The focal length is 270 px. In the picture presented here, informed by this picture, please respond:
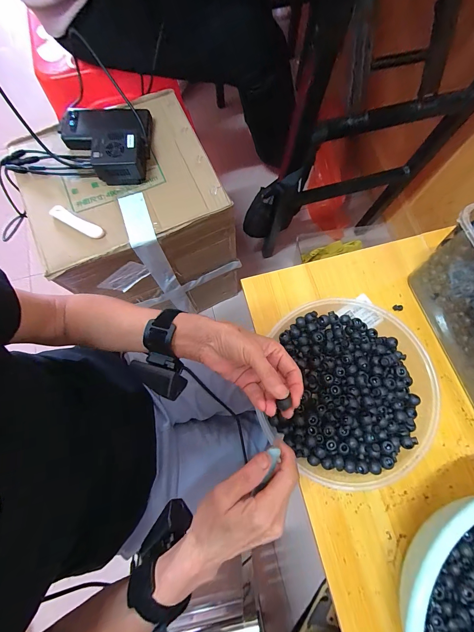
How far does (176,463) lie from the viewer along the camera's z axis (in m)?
0.442

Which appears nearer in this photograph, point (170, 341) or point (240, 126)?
point (170, 341)

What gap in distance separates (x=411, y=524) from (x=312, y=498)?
123mm

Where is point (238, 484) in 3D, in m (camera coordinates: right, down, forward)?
(0.002, 0.151, 0.247)

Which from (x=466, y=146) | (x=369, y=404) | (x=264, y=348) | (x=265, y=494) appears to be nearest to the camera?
(x=265, y=494)

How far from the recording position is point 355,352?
371 mm

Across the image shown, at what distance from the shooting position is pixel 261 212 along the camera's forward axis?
743 mm

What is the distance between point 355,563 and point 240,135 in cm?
140.5

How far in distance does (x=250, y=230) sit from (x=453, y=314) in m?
0.589

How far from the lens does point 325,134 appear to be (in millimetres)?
484

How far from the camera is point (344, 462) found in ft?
1.097

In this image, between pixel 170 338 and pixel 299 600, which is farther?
pixel 299 600

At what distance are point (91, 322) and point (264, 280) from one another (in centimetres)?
24.1

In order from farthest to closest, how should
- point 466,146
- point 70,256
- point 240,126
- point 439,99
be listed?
point 240,126 > point 466,146 > point 439,99 > point 70,256

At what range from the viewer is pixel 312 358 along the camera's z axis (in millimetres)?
370

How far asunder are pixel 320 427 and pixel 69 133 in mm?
629

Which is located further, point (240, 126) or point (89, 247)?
point (240, 126)

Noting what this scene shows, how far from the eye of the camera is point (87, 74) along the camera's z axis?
1.877 ft

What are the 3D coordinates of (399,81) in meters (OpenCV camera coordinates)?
(0.335, -0.484, 0.566)

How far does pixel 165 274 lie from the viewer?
584 millimetres

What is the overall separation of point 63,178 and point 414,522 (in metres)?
0.734

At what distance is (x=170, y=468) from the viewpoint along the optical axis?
435mm

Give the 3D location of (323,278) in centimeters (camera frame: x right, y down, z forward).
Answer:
(13.6, -5.9, 43.1)
